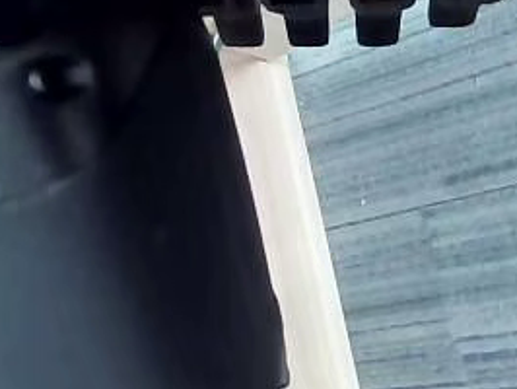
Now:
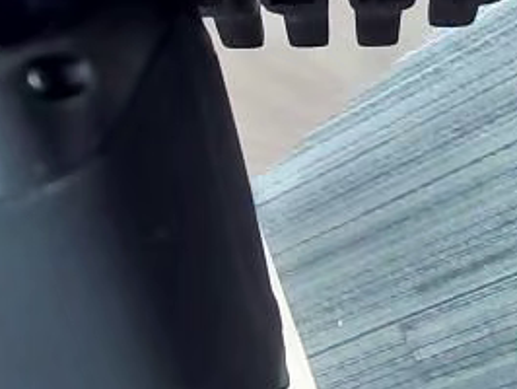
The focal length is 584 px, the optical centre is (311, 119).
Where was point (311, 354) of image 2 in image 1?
[330, 228]
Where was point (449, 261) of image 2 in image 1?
[484, 157]
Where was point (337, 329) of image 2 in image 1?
[359, 207]
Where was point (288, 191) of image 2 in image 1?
[328, 66]
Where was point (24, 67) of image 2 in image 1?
on the gripper
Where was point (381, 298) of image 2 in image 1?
[408, 184]
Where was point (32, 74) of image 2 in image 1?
on the gripper
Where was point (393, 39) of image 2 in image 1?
on the gripper
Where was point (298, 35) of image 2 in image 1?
on the gripper
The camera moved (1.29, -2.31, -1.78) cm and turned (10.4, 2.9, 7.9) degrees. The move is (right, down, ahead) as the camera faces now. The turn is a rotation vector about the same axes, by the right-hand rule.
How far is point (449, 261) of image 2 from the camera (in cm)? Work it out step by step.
Match in image 1: (484, 157)
Lens distortion: small
With the camera's turn undone = (484, 157) rotated by (-10.4, -2.9, -7.9) degrees = (467, 242)
Shift in y = 242 - 261 = -19 px
Pixels from centre = 242 - 119 = 123 px
Depth = (focal length * move down - pixels from centre * move ahead) / shift = (584 * (-2.31) - 123 * (-1.78)) / (-19) = (-1349.04 - (-218.94)) / (-19) = -1130.1 / (-19) = 59.5 cm
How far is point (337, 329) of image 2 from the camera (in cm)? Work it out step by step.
Match in image 1: (359, 207)
Lens distortion: small
With the camera's turn undone = (359, 207) rotated by (-10.4, -2.9, -7.9) degrees = (350, 313)
Shift in y = 313 - 329 = -16 px
Pixels from centre = 313 - 119 = 194 px
Depth = (focal length * move down - pixels from centre * move ahead) / shift = (584 * (-2.31) - 194 * (-1.78)) / (-16) = (-1349.04 - (-345.32)) / (-16) = -1003.72 / (-16) = 62.7 cm
